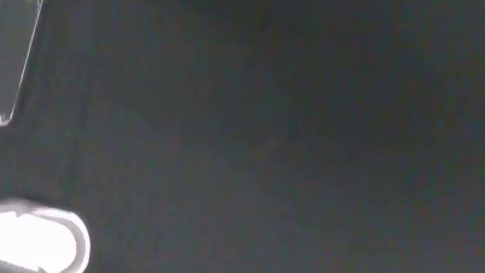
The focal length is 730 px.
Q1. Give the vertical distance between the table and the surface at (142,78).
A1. ~0.0 centimeters

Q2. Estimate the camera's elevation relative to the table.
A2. ~38.8 centimeters

